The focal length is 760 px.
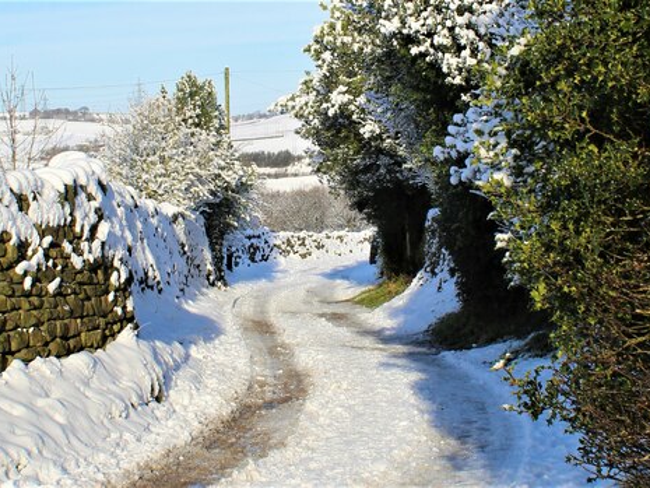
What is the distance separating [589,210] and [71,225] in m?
8.04

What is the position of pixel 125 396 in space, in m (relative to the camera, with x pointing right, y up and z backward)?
(-2.79, -2.13, -10.45)

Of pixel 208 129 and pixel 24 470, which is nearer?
pixel 24 470

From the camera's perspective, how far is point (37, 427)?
8.36 meters

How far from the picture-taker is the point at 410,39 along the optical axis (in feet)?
51.4

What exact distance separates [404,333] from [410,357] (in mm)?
4491

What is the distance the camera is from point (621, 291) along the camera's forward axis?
191 inches

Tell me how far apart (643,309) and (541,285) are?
0.66 meters

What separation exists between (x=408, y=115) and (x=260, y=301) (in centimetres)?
1463

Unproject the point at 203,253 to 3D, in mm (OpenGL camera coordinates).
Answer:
(-5105, -411, -31572)

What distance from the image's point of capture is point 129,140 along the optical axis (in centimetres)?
3107

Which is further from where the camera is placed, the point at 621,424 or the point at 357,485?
the point at 357,485

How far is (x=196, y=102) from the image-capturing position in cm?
3815

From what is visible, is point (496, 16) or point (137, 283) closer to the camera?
point (496, 16)

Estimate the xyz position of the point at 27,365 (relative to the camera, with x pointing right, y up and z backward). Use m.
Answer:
(-3.77, -1.54, -9.42)

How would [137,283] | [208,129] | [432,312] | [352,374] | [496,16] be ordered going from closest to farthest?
[496,16], [352,374], [137,283], [432,312], [208,129]

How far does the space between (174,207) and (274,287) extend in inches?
518

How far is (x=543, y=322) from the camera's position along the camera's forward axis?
598 inches

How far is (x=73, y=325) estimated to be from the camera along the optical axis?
421 inches

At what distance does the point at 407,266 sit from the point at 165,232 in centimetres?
1087

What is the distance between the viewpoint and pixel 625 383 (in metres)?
4.93

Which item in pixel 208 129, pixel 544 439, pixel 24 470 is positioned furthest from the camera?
pixel 208 129

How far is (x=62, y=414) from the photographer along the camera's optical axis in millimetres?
8894
